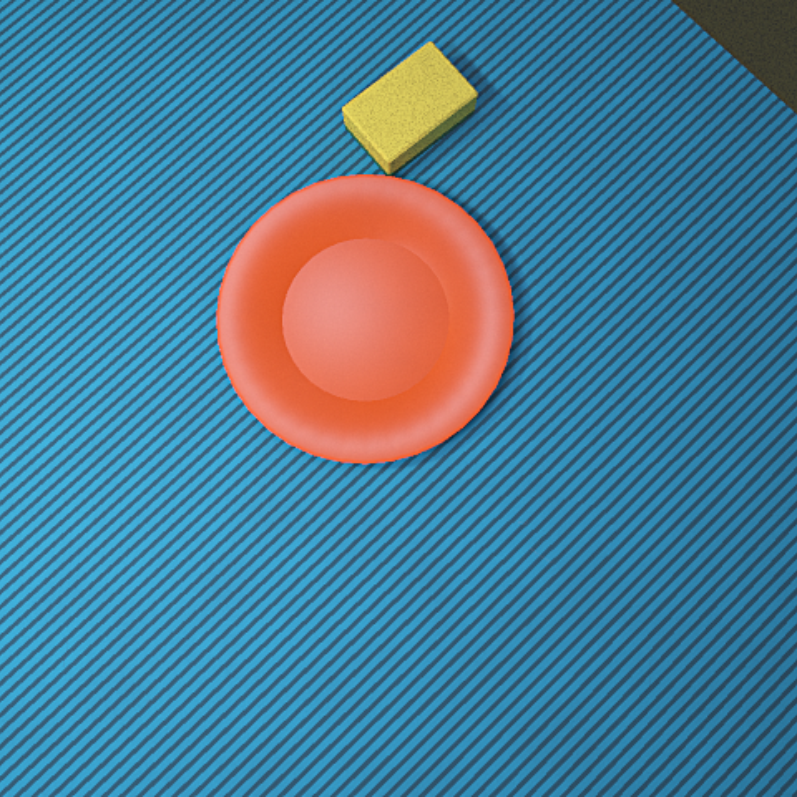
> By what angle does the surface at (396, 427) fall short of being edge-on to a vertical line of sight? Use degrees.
Roughly 79 degrees
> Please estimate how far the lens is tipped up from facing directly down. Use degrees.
Roughly 8 degrees
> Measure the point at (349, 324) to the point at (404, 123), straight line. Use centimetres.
Roughly 16 cm
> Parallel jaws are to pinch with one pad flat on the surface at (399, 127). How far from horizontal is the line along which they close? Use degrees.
Roughly 90 degrees
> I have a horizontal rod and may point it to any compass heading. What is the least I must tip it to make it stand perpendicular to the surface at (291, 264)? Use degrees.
Roughly 71 degrees
